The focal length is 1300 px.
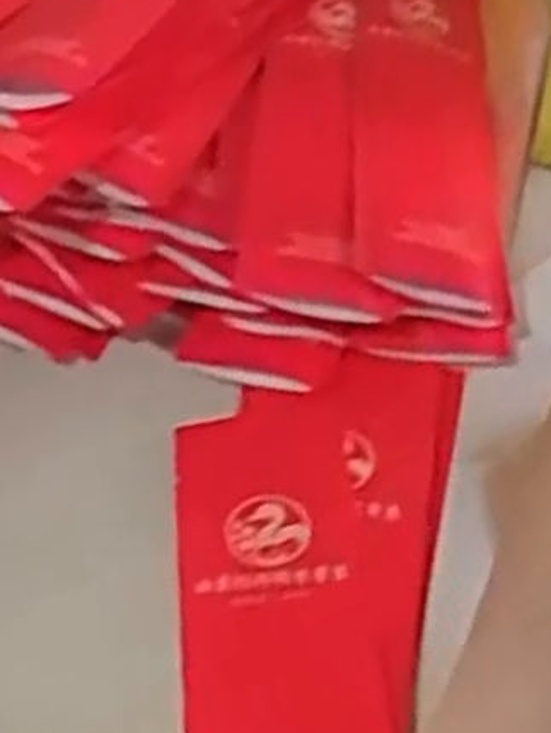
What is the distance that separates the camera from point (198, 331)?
60.5 cm

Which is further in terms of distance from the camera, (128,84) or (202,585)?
(128,84)

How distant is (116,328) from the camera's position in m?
0.612

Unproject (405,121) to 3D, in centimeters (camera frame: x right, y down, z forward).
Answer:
(6.5, -12.2, 65.2)

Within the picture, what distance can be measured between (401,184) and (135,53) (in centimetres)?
13.8

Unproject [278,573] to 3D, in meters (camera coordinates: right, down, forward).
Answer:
(0.001, 0.082, 0.514)

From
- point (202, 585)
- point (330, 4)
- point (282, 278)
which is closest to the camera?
point (202, 585)

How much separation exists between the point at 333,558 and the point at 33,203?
0.204 m

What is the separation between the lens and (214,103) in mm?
627

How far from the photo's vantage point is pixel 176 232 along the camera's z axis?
1.940 feet

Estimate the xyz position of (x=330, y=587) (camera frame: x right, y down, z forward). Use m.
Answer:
(0.021, 0.087, 0.508)

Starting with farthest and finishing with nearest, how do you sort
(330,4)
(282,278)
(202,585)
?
(330,4) > (282,278) > (202,585)

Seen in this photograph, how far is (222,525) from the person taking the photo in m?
0.535

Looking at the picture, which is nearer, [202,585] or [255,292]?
[202,585]

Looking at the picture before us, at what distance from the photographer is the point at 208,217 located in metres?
0.589

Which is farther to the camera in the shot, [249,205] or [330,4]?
[330,4]

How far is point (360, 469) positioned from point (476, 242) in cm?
12.6

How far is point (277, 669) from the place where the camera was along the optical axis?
48.0 cm

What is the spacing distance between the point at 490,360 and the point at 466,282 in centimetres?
3.8

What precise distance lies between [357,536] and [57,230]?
20.2 centimetres

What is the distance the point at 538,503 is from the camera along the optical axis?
398 millimetres

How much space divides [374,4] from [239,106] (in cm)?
11.9

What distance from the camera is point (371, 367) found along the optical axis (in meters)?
0.590
